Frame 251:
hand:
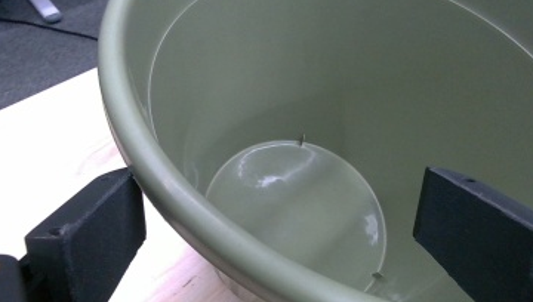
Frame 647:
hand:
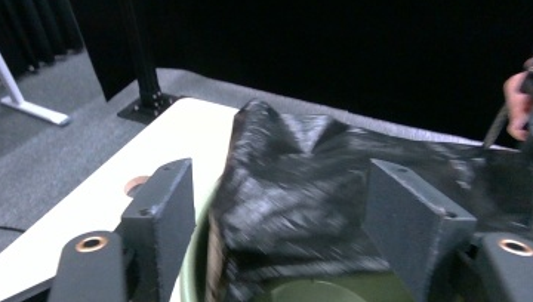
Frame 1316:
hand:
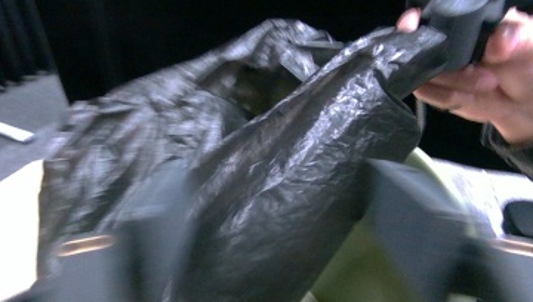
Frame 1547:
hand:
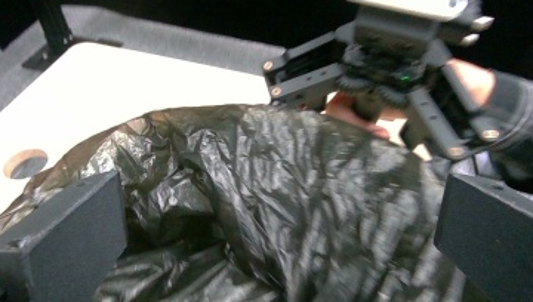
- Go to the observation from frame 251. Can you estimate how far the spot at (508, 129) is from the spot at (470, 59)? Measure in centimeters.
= 4.5
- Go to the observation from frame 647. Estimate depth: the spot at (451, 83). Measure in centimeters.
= 114.4
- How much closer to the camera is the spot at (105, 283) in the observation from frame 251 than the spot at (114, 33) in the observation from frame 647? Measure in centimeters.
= 140.3
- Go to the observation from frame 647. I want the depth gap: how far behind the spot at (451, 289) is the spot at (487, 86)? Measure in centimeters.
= 102.8
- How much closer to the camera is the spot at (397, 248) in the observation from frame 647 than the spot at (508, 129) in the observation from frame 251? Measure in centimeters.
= 9.7
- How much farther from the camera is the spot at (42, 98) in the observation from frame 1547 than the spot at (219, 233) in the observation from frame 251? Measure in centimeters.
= 37.1
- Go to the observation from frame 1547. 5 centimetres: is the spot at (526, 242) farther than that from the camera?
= yes
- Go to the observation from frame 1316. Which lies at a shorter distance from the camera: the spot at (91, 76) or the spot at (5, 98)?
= spot at (91, 76)
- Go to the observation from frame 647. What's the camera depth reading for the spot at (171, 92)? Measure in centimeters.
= 184.9
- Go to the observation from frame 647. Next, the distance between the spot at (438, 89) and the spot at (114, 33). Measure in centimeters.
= 139.4
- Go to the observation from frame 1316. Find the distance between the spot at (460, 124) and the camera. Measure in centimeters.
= 131.1
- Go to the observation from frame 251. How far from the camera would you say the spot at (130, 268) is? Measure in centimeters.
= 24.7
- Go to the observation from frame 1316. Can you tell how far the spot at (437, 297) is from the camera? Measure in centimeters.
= 6.9
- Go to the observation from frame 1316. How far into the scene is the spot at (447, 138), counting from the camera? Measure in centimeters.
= 136.2
